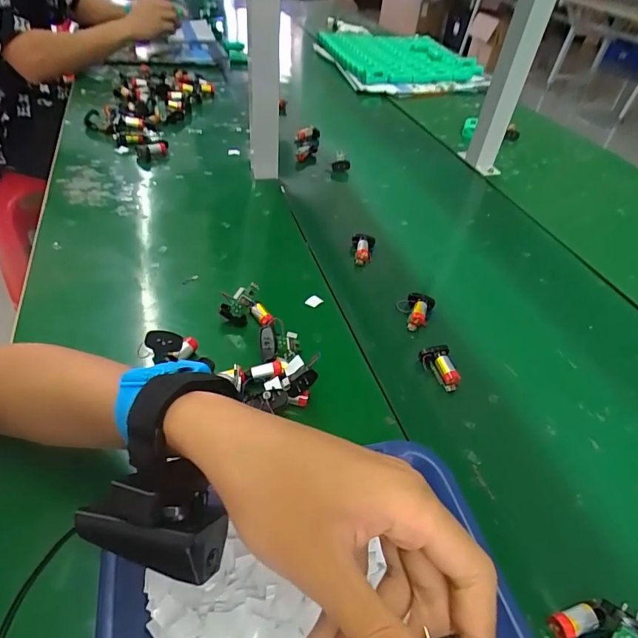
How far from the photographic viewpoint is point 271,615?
27.4cm

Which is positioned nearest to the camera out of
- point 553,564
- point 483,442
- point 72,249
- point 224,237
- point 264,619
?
point 264,619

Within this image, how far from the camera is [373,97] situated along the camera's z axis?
115.1cm

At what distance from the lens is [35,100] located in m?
1.059

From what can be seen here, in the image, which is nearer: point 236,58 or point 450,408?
point 450,408

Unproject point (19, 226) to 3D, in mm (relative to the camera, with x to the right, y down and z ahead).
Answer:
(-1082, -336, 1560)

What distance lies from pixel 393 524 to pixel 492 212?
0.701 metres

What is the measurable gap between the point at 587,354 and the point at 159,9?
1.168 meters

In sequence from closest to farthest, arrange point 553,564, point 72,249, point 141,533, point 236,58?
point 141,533 → point 553,564 → point 72,249 → point 236,58

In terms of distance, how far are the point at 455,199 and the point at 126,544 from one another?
81.6 cm

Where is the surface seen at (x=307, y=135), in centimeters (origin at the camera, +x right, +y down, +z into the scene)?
(-2.3, -36.6, 86.2)

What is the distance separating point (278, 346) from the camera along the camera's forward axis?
0.430m

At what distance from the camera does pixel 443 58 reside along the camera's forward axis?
53.12 inches

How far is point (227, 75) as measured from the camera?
3.863ft

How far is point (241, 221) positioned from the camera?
644 mm

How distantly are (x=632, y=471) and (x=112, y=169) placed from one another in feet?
2.567

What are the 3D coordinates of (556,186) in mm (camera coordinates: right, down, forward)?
(475, -266, 865)

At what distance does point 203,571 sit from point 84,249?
462 mm

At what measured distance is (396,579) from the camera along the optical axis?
196mm

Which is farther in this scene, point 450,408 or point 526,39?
point 526,39

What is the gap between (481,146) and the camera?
32.61 inches

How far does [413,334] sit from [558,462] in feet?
0.640

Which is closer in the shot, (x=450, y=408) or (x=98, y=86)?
(x=450, y=408)
